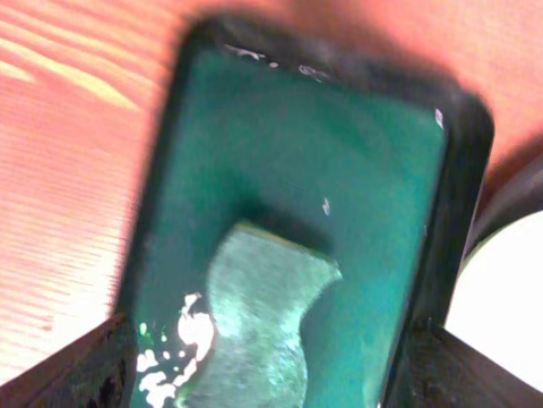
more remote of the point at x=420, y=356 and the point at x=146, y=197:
the point at x=146, y=197
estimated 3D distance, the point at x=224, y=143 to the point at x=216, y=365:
133 mm
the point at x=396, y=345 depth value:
245 mm
